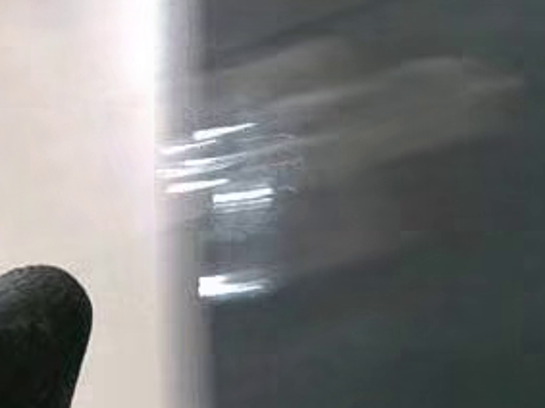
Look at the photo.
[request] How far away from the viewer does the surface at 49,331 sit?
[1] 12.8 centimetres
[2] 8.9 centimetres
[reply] 2
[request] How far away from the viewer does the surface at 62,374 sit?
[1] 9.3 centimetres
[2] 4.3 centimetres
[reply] 1
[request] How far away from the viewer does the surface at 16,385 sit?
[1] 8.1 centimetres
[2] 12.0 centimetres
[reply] 1
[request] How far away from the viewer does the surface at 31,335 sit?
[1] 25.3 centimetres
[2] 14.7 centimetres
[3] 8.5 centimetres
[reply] 3
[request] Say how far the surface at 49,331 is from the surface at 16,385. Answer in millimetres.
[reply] 9 millimetres.
